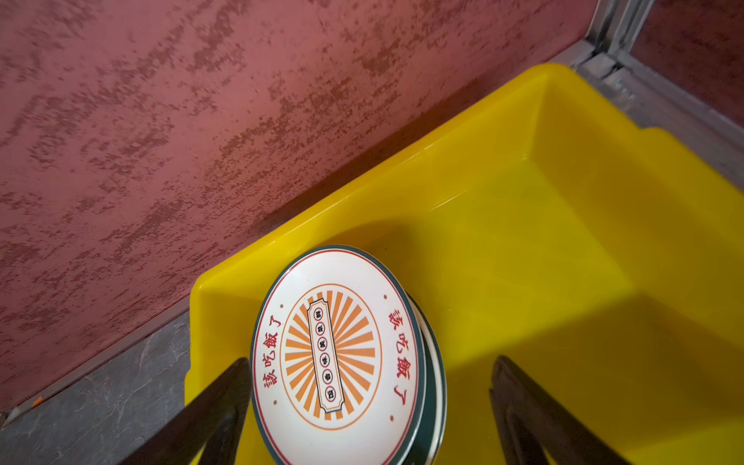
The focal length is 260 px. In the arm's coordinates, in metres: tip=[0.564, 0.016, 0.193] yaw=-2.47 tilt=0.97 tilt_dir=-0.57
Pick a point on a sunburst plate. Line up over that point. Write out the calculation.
Sunburst plate: pixel (338, 353)
Spot straight below the gripper: (433, 363)
Gap right in the picture ~ -0.080 m
Gap up in the picture ~ 0.006 m
Picture right, in the arm's axes = (cos(yaw), sin(yaw)) = (cos(-2.47), sin(-2.47)) = (-0.783, -0.622)
Picture up, in the arm's axes = (-sin(yaw), cos(yaw)) = (0.622, -0.783)
Move = gap right * picture right + gap up * picture up = -0.080 * (-0.783, -0.622) + 0.006 * (0.622, -0.783) = (0.066, 0.045) m
Target = tip + move = (0.564, 0.016) + (0.066, 0.045) = (0.630, 0.061) m
Distance to move = sqrt(0.066**2 + 0.045**2) = 0.080 m
Lined up before the move (within 0.02 m)? 0.080 >= 0.02, so no
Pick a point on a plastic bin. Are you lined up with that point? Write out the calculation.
Plastic bin: pixel (564, 241)
Spot straight below the gripper: (433, 363)
Gap right in the picture ~ 0.115 m
Gap up in the picture ~ 0.089 m
Picture right, in the arm's axes = (cos(yaw), sin(yaw)) = (cos(-2.47), sin(-2.47)) = (-0.783, -0.622)
Picture up, in the arm's axes = (-sin(yaw), cos(yaw)) = (0.622, -0.783)
Move = gap right * picture right + gap up * picture up = 0.115 * (-0.783, -0.622) + 0.089 * (0.622, -0.783) = (-0.035, -0.141) m
Target = tip + move = (0.564, 0.016) + (-0.035, -0.141) = (0.529, -0.125) m
Distance to move = sqrt((-0.035)**2 + (-0.141)**2) = 0.145 m
Lined up (within 0.02 m)? 0.145 >= 0.02, so no
